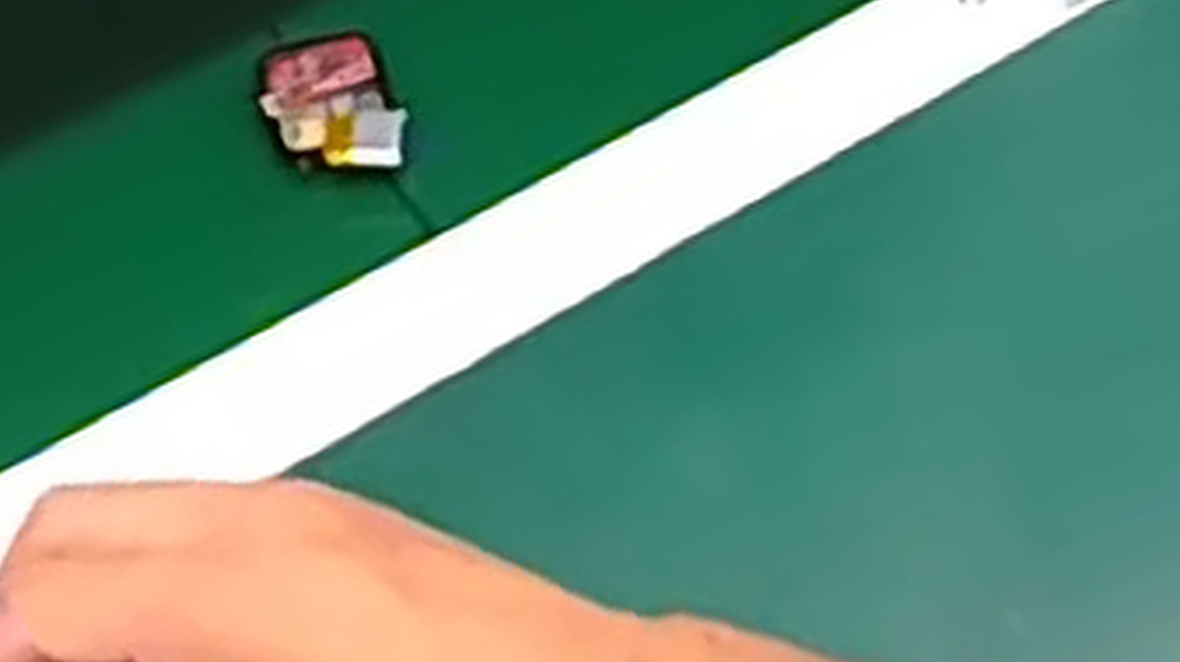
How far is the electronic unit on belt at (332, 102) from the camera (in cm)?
60.1
